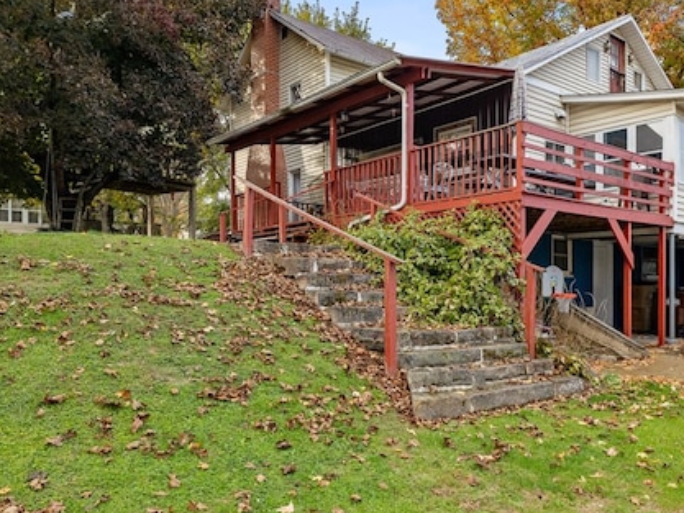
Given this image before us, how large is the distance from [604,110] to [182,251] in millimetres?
11050

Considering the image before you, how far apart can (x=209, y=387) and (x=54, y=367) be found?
136 cm

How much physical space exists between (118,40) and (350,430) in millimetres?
14275

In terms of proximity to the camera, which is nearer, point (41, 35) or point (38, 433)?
point (38, 433)

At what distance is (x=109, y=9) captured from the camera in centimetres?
1547

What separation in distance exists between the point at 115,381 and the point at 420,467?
9.22 feet

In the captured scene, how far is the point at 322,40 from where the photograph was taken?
17598 mm

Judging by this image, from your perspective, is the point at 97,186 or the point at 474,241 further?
the point at 97,186

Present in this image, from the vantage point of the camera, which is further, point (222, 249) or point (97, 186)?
point (97, 186)

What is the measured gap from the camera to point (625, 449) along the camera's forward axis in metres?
5.37

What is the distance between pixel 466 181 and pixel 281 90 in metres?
11.2

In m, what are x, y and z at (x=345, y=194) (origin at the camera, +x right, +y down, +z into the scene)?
(0.08, -1.32, 12.40)

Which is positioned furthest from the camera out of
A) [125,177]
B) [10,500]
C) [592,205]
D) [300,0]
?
[300,0]

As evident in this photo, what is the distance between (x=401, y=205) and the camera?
10528 mm

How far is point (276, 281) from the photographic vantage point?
8.47 m

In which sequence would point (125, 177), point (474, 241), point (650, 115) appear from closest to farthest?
1. point (474, 241)
2. point (650, 115)
3. point (125, 177)

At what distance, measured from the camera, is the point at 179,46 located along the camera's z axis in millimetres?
16734

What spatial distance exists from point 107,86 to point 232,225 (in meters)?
4.64

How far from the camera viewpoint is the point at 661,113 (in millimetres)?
13295

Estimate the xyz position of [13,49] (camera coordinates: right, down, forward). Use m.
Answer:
(-7.72, -4.88, 14.26)

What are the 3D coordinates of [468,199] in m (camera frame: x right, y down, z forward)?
(2.18, -0.99, 9.91)

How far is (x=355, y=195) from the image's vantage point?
38.7 feet

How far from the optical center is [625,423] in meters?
6.18
